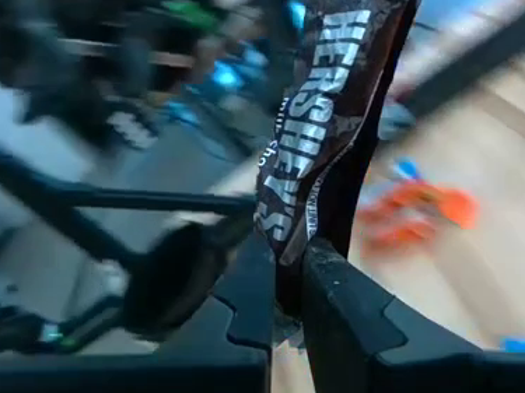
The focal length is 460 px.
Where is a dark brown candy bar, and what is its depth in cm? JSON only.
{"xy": [363, 3], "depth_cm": 9.9}
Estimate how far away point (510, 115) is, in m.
0.51
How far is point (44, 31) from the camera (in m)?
0.26
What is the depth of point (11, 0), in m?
0.26
